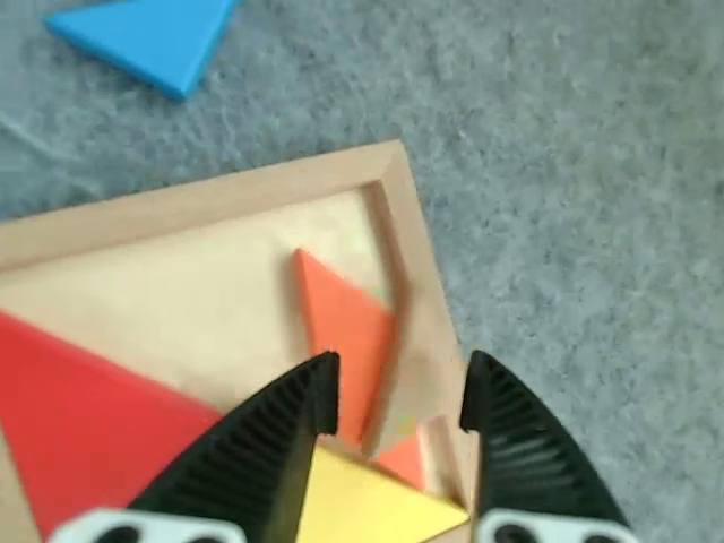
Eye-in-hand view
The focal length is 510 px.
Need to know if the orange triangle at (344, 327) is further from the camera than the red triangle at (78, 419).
yes
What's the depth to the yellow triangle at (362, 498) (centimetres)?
Estimated at 13.6 cm.
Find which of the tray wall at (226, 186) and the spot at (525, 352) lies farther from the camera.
The spot at (525, 352).
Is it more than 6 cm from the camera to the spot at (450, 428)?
yes
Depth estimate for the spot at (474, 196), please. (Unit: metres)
Estimated at 0.158 m.
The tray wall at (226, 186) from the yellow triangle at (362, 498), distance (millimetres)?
About 89 mm apart.
